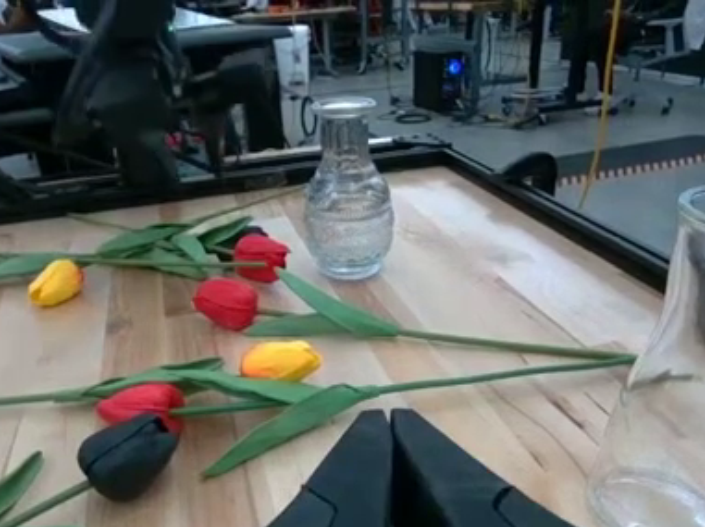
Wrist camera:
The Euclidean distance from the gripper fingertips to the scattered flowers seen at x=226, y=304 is 33.0 cm.
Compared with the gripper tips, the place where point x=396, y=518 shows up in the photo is lower.
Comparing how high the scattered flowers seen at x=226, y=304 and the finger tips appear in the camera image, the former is higher.
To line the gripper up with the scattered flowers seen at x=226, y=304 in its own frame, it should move 8.6 cm left and 7.4 cm down.
